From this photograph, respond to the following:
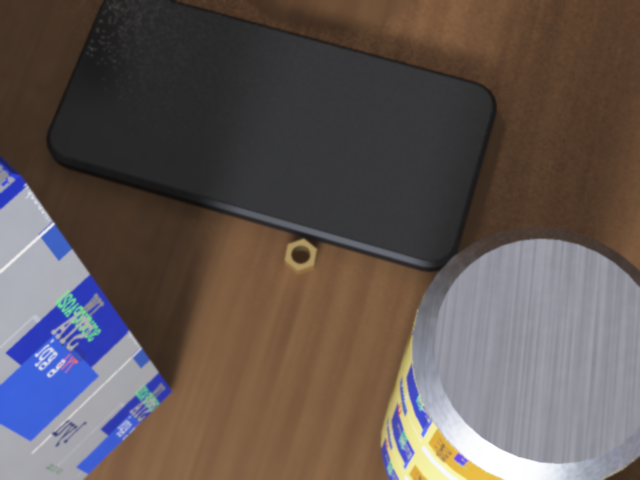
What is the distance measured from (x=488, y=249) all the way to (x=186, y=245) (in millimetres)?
161

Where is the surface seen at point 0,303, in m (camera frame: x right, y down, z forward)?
(-0.059, 0.012, 0.201)

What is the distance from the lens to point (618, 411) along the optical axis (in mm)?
209

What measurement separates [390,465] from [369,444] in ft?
0.086

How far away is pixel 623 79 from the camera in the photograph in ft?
1.250

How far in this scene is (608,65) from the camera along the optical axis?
1.255ft

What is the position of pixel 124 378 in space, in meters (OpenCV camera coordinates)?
(-0.053, 0.037, 0.295)

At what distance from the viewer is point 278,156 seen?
36.3 cm

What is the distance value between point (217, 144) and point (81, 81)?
53mm

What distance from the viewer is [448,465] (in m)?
0.231

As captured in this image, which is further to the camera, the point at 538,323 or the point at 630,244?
the point at 630,244

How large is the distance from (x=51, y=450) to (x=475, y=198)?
0.161m

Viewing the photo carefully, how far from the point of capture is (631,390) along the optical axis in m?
0.211

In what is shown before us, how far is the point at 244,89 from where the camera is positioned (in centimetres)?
37.1

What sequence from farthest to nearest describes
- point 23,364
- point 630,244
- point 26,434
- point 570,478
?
point 630,244, point 26,434, point 23,364, point 570,478

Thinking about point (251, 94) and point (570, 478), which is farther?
point (251, 94)

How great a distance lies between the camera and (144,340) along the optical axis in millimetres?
352

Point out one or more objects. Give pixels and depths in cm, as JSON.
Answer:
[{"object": "nut", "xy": [296, 248], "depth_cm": 35.8}]
